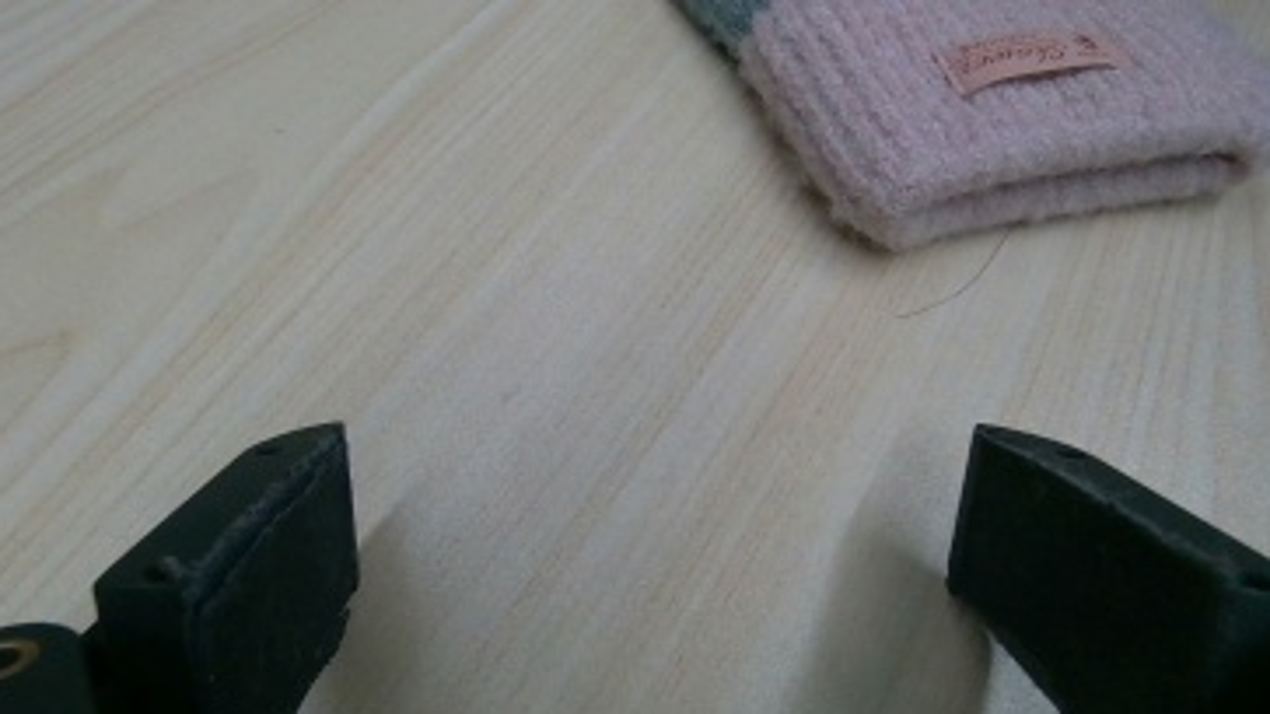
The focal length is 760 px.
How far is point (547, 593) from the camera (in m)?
0.103
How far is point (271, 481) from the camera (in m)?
0.074
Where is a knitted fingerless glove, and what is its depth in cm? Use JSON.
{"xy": [1131, 113], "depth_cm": 12.2}
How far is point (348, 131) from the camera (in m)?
0.143
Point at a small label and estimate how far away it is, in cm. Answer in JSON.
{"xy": [1016, 57], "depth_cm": 12.7}
